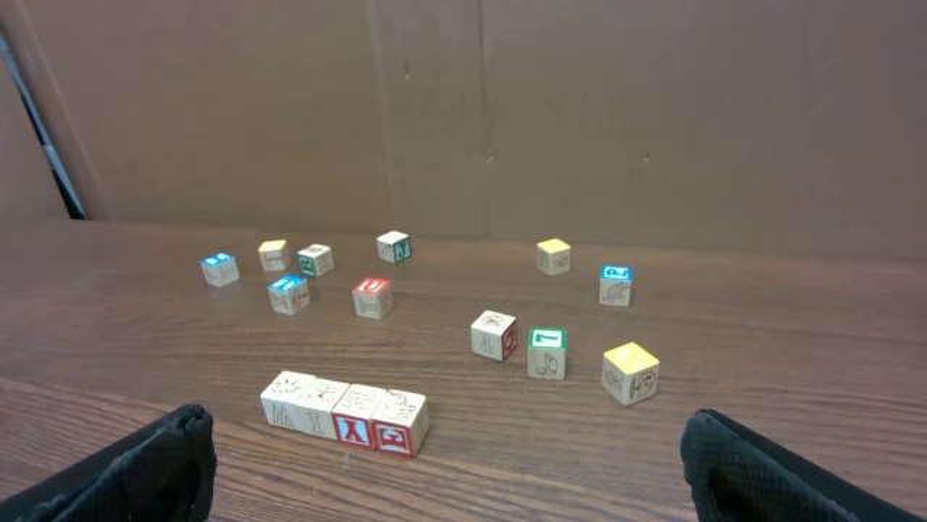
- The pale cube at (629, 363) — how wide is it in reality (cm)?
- 3.9 cm
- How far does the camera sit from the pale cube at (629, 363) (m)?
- 0.347 m
